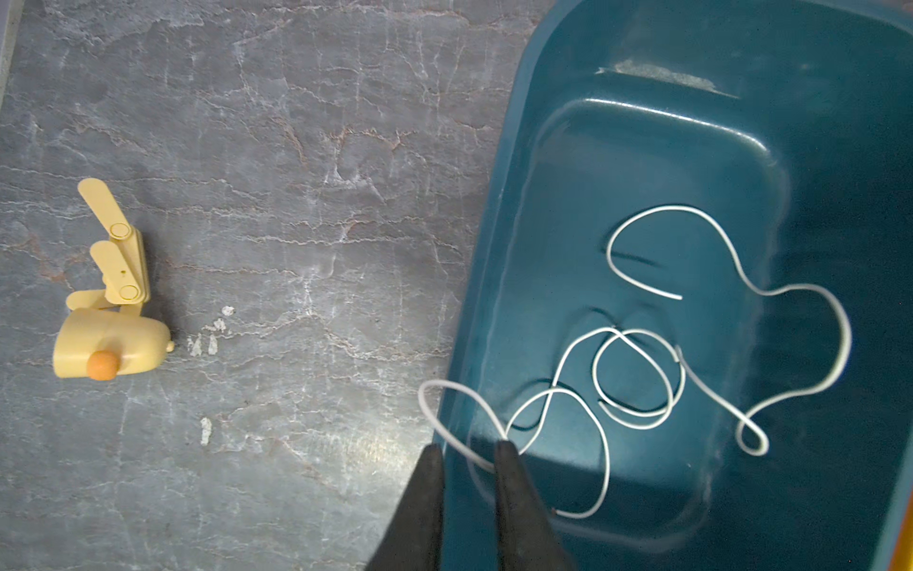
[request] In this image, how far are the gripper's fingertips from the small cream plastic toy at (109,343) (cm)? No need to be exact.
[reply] 19 centimeters
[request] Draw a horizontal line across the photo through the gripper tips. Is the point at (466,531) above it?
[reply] no
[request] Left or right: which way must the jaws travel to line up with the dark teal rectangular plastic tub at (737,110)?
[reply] right
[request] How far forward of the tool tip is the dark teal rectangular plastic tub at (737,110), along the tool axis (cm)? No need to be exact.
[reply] 11 centimeters
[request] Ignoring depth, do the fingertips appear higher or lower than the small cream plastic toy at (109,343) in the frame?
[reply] lower
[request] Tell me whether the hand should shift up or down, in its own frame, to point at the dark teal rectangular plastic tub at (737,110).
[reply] up
